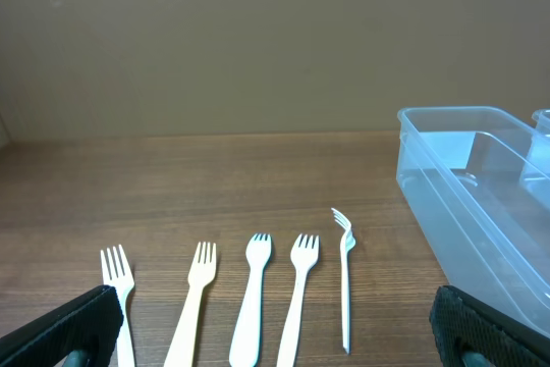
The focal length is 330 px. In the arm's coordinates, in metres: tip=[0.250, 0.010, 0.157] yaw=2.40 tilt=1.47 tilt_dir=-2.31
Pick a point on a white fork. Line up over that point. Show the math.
White fork: at (120, 278)
Where the gripper would land: below the image
Gap right in the image ≈ -0.161 m
Gap up in the image ≈ 0.164 m
Image right, in the arm's axes = (cos(yaw), sin(yaw)) = (cos(2.40), sin(2.40)) = (-0.737, 0.675)
Image up, in the arm's axes = (-sin(yaw), cos(yaw)) = (-0.675, -0.737)
Move = gap right · image right + gap up · image up = -0.161 · (-0.737, 0.675) + 0.164 · (-0.675, -0.737) = (0.008, -0.230) m
Goal = tip + move = (0.250, 0.010) + (0.008, -0.230) = (0.258, -0.220) m
Distance to move = √(0.008² + (-0.230)²) = 0.230 m
Lined up before moving (within 0.02 m)? 0.230 ≥ 0.02, so no
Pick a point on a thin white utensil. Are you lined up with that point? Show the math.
Thin white utensil: at (244, 347)
Where the gripper would land: below the image
Gap right in the image ≈ -0.031 m
Gap up in the image ≈ 0.090 m
Image right, in the arm's axes = (cos(yaw), sin(yaw)) = (cos(2.40), sin(2.40)) = (-0.737, 0.675)
Image up, in the arm's axes = (-sin(yaw), cos(yaw)) = (-0.675, -0.737)
Move = gap right · image right + gap up · image up = -0.031 · (-0.737, 0.675) + 0.090 · (-0.675, -0.737) = (-0.038, -0.087) m
Goal = tip + move = (0.250, 0.010) + (-0.038, -0.087) = (0.212, -0.077) m
Distance to move = √((-0.038)² + (-0.087)²) = 0.095 m
Lined up (within 0.02 m)? 0.095 ≥ 0.02, so no
